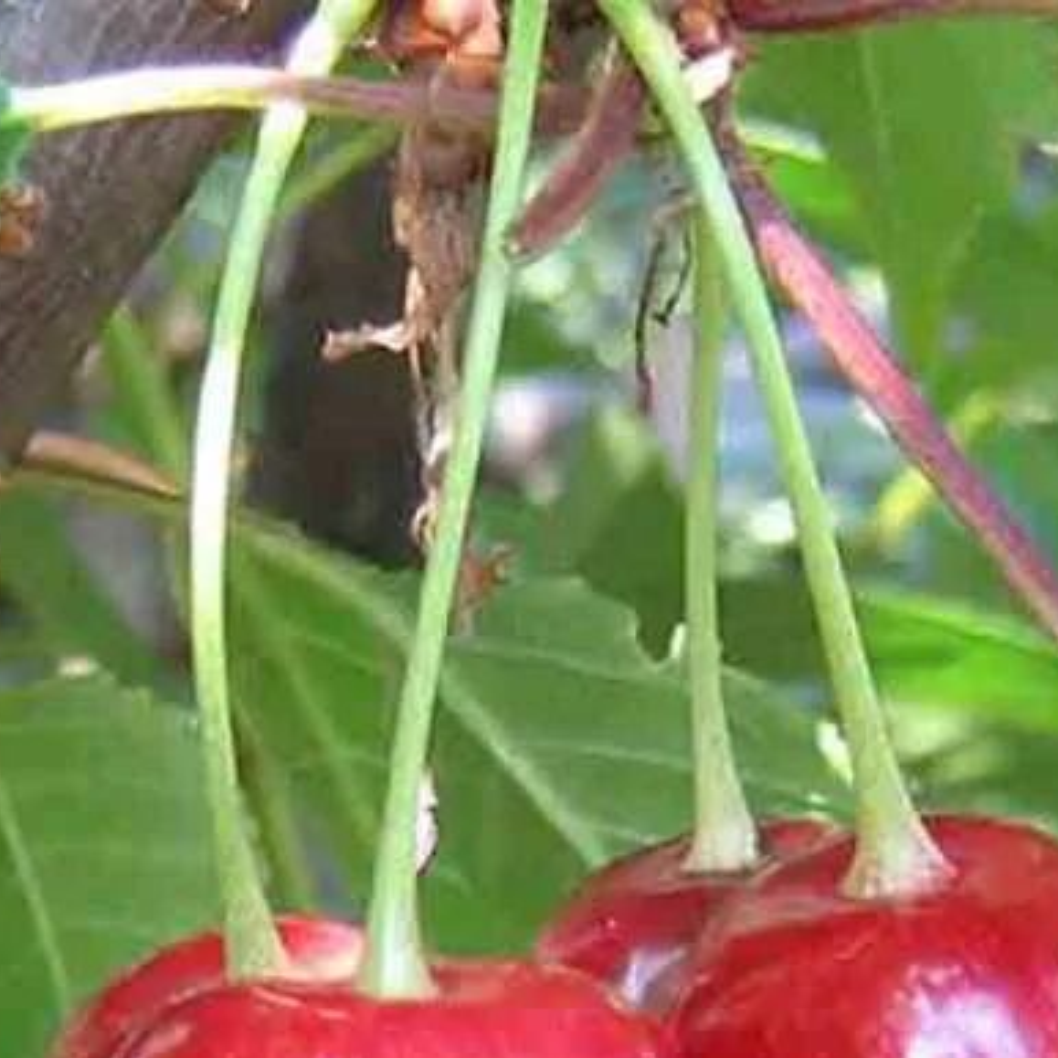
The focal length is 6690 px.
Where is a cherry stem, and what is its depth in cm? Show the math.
Position in the image: (700, 590)
Opposite edges: (700, 217), (716, 870)
Apparent size = √((716 − 700)² + (870 − 217)²) = 653 px
Physical size ≈ 2.6 cm
Depth = focal length × physical size ÷ apparent size = 6690 × 2.6 ÷ 653 = 26.6 cm
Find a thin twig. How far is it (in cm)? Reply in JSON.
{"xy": [944, 456], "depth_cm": 25.1}
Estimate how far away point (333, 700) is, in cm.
33.2
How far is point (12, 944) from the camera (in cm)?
32.6
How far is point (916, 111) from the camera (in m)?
0.353
